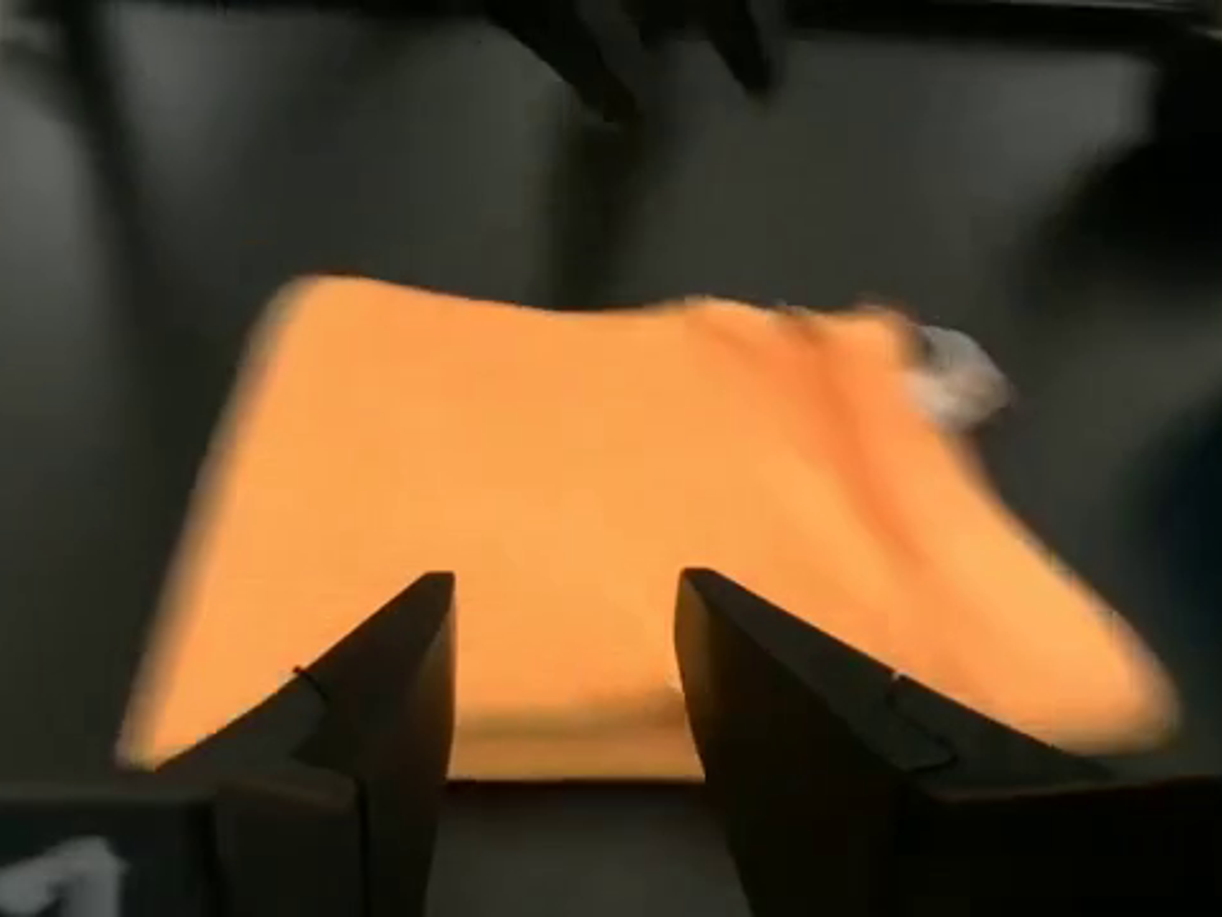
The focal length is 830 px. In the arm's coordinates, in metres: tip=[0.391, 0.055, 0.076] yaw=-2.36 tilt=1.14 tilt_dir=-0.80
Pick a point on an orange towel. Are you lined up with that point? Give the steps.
Orange towel: pixel (637, 485)
Going straight down, the gripper lands at: (535, 842)
Gap right in the image ≈ 0.030 m
Gap up in the image ≈ 0.087 m
Image right, in the arm's axes = (cos(yaw), sin(yaw)) = (cos(-2.36), sin(-2.36)) = (-0.710, -0.704)
Image up, in the arm's axes = (-sin(yaw), cos(yaw)) = (0.704, -0.710)
Move = gap right × image right + gap up × image up = 0.030 × (-0.710, -0.704) + 0.087 × (0.704, -0.710) = (0.040, -0.083) m
New position = tip + move = (0.391, 0.055) + (0.040, -0.083) = (0.431, -0.028) m
Distance to move = √(0.040² + (-0.083)²) = 0.092 m
Lined up (within 0.02 m)? 0.092 ≥ 0.02, so no
